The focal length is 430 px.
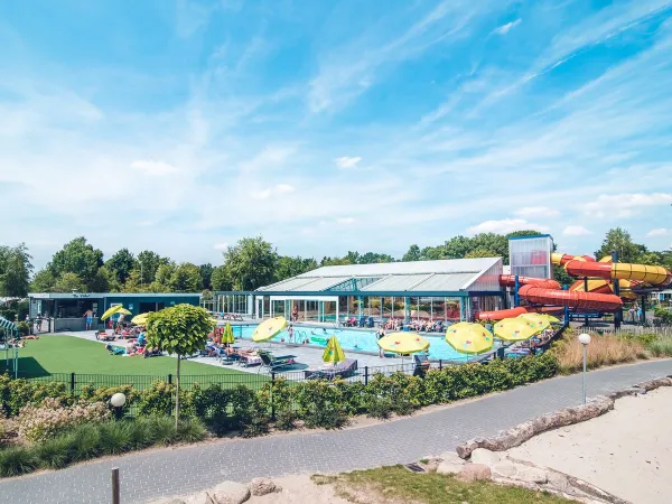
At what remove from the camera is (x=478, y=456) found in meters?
8.86

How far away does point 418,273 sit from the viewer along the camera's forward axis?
3566cm

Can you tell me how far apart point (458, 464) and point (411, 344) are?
612cm

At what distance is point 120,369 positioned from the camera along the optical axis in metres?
17.6

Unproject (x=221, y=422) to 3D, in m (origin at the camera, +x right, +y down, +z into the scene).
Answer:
(-2.81, 4.18, 10.49)

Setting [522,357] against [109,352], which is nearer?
[522,357]

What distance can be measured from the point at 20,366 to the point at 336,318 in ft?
69.8

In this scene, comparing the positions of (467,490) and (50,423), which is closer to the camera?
(467,490)

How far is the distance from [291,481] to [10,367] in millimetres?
15827

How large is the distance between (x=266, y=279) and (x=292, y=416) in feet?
126

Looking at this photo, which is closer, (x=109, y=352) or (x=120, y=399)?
(x=120, y=399)

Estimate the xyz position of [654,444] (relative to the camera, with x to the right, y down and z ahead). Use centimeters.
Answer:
(764, 461, 1030)

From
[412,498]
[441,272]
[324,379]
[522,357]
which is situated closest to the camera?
[412,498]

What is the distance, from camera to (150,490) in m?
7.56

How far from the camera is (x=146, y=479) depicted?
26.1 feet

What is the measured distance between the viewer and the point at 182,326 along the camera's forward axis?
9.88 m

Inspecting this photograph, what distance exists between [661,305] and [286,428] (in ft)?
185

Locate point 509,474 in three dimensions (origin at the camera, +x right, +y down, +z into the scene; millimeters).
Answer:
(3221, 4138, 7988)

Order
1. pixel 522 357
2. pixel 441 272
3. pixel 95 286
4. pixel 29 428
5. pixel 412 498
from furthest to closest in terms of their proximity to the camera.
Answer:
1. pixel 95 286
2. pixel 441 272
3. pixel 522 357
4. pixel 29 428
5. pixel 412 498

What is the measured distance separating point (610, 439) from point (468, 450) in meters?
4.22

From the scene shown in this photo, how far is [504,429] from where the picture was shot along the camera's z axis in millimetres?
10609

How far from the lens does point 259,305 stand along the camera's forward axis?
41.5 metres

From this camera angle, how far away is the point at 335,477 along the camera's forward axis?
790cm
